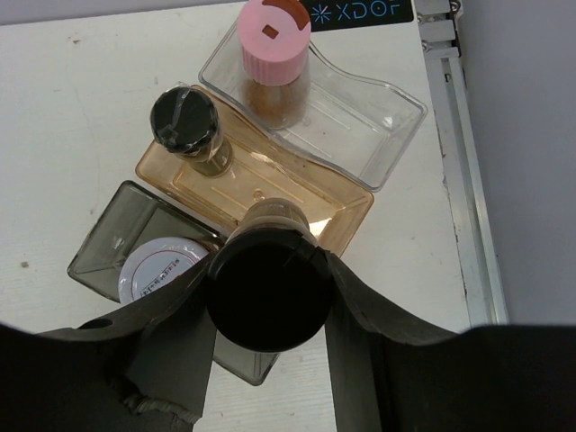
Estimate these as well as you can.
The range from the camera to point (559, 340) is 1.3 inches.
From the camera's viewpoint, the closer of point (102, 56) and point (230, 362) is point (230, 362).
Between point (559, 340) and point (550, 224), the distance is 13.1 inches.
